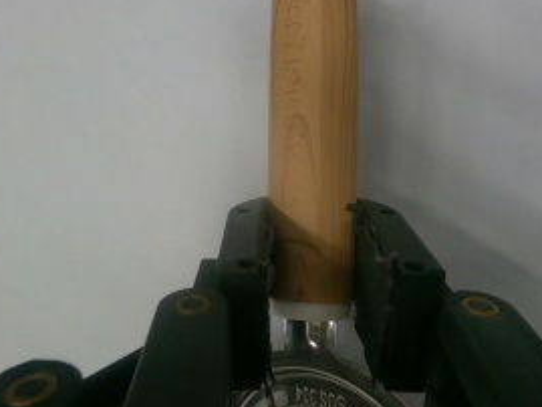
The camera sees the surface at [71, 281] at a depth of 150 millimeters.
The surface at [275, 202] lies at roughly 101 millimeters from the camera.
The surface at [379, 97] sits 140 millimeters from the camera.
